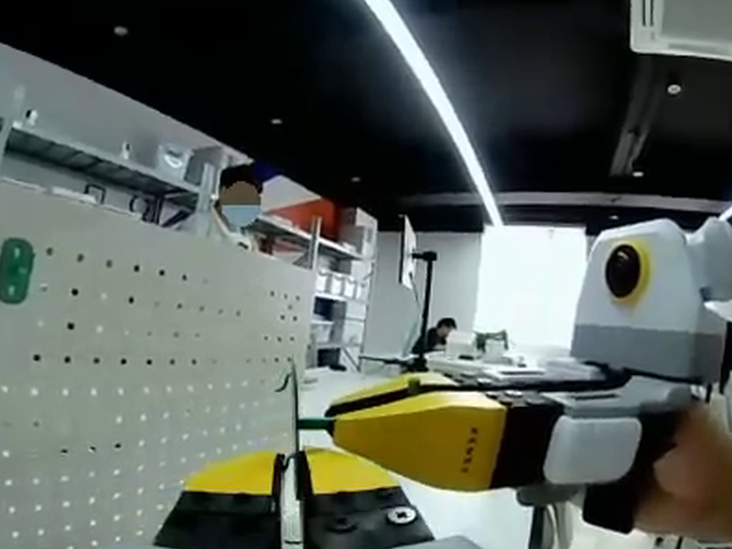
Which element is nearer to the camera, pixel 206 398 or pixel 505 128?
pixel 206 398

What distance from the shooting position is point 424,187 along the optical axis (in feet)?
16.18

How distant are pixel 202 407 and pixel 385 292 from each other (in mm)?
5295

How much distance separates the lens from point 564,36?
1.99 metres

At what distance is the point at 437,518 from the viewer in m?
0.55

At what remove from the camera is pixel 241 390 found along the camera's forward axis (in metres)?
0.40

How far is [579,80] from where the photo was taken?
7.978ft

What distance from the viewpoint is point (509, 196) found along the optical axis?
4767mm

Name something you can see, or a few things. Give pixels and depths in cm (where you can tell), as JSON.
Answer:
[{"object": "fastened hook", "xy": [15, 272], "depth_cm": 18.0}, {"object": "hook assembly", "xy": [292, 402]}]

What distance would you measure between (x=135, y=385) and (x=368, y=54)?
272.3 cm

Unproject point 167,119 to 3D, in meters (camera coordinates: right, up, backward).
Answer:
(-1.668, 1.366, -2.878)

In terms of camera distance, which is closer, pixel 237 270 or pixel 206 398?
pixel 206 398

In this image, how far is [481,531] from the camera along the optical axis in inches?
20.14

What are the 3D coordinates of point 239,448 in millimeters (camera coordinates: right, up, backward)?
(-136, -200, -398)

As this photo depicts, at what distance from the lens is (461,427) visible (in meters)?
0.10

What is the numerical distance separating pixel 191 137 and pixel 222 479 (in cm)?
364.9

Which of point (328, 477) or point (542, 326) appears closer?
point (328, 477)

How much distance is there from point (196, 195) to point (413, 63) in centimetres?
178.0
